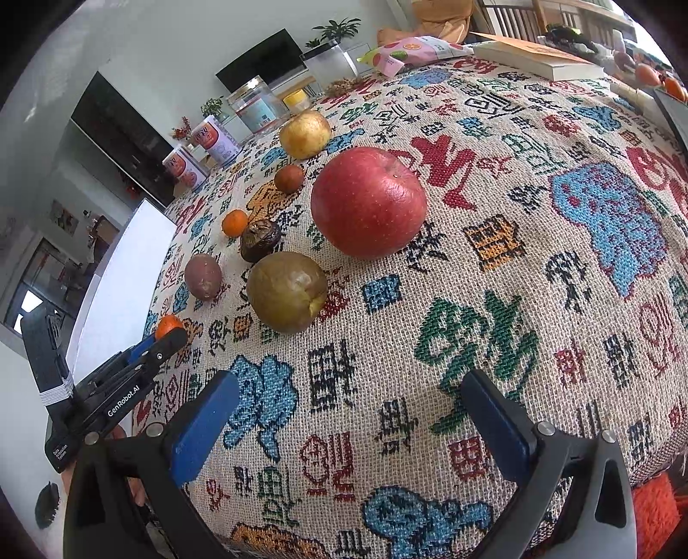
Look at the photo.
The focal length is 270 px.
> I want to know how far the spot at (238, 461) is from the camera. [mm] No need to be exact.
141 millimetres.
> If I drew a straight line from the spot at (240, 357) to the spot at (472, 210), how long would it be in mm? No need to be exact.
194 millimetres.
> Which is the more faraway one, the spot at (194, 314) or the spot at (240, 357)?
The spot at (194, 314).
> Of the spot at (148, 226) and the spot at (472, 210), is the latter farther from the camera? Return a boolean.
False
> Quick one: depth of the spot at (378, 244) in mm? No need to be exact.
138 millimetres.
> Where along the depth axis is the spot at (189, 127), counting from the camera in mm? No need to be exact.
2215 millimetres.
